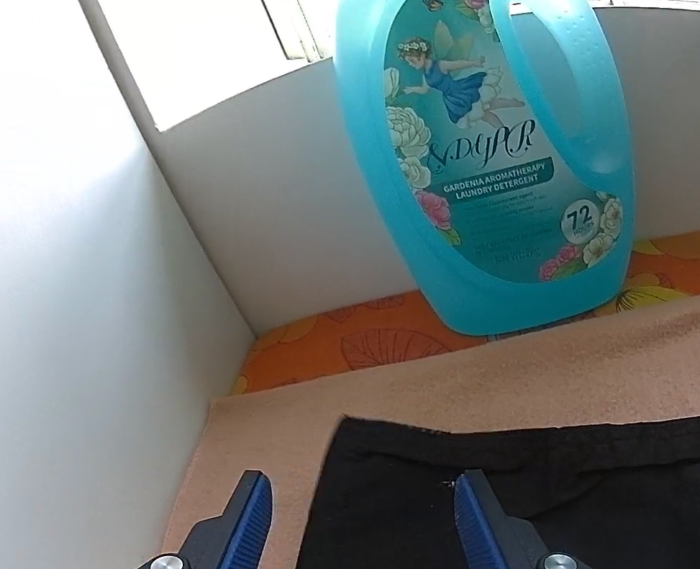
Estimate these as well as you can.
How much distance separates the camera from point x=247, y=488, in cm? Around 10.0cm
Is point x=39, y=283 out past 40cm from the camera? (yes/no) No
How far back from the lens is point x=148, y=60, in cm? Around 31.3cm
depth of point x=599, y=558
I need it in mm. Around 126mm
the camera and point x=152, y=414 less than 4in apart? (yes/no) No
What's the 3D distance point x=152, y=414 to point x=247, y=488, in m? Around 0.185m
